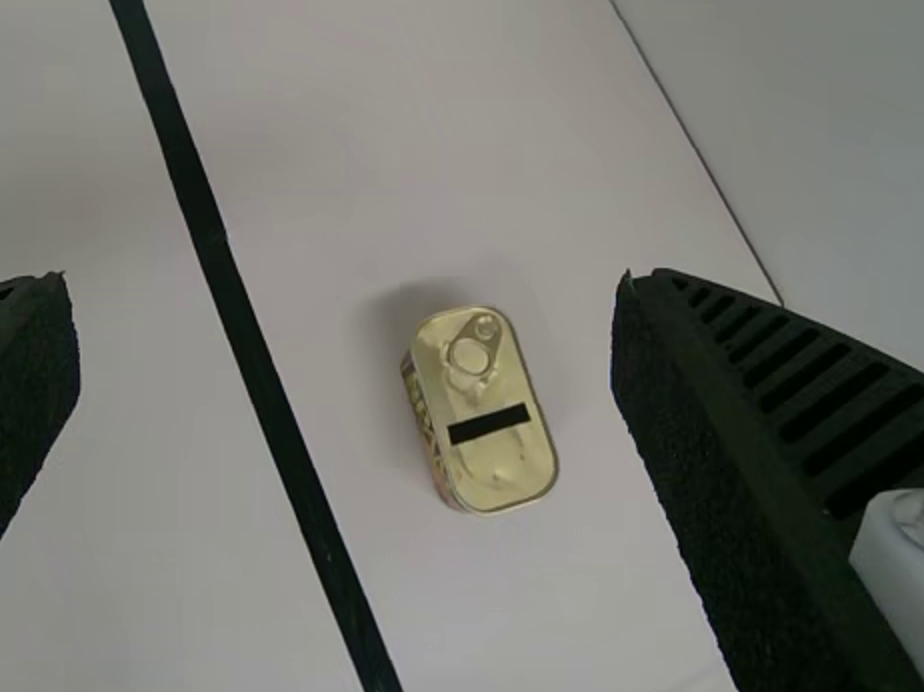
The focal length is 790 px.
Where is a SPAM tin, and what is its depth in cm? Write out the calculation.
Position in the image: (503, 459)
Endpoints: (443, 313), (508, 508)
Size in pixels = sqrt((508 - 443)^2 + (508 - 313)^2) = 206 px
True size ≈ 10.0 cm
Depth = focal length * true size / size in pixels = 790 * 10.0 / 206 = 38.3 cm
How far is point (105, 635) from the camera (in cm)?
37.4
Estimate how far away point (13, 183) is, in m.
0.443
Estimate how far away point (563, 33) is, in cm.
53.3
